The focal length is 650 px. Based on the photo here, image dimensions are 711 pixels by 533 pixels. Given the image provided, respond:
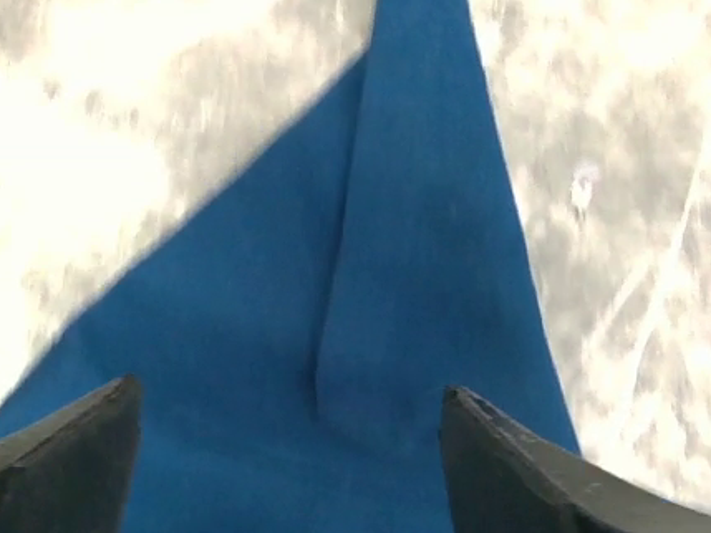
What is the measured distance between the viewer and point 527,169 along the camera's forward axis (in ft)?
0.777

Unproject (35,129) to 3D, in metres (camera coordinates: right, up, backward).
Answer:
(-0.096, 0.041, -0.193)

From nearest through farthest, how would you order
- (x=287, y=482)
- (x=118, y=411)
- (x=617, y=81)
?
(x=118, y=411) → (x=287, y=482) → (x=617, y=81)

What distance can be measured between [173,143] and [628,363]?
0.189 metres

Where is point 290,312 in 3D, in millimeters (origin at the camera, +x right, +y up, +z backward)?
(-22, -15, -217)

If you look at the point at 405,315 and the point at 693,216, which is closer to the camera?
the point at 405,315

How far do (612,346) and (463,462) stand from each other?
0.481ft

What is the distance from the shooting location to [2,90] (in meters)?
0.189

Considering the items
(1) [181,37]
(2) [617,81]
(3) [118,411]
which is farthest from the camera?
(2) [617,81]

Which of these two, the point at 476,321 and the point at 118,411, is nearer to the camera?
the point at 118,411

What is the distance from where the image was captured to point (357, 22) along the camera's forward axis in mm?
215

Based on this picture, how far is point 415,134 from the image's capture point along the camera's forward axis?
0.719 ft

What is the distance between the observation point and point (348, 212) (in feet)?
0.716

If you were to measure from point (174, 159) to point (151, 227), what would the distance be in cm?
2.3

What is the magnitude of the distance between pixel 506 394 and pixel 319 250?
0.286 ft

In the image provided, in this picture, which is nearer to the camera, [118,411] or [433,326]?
[118,411]

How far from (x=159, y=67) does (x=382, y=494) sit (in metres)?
0.163

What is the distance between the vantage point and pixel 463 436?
0.130 m

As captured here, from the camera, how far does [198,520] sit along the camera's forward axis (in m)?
0.214

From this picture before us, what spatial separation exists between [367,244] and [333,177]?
24mm

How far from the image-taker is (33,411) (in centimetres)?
19.6

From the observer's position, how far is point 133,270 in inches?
8.04

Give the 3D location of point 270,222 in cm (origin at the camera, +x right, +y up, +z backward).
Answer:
(-2.8, 1.4, -21.3)
